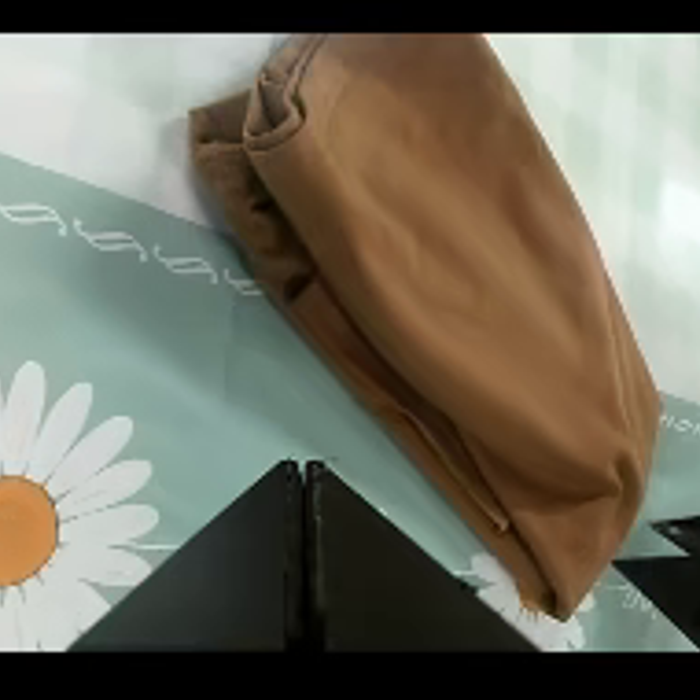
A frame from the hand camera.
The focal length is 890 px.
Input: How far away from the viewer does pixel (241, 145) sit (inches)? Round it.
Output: Approximately 14 in.
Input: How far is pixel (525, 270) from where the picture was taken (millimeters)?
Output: Approximately 453 mm.
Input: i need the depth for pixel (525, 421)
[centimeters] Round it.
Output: Approximately 44 cm.
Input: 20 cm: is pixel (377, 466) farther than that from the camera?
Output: Yes.
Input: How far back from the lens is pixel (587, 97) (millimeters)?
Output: Approximately 583 mm.
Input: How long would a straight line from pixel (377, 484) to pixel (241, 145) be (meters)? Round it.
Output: Approximately 0.17 m.
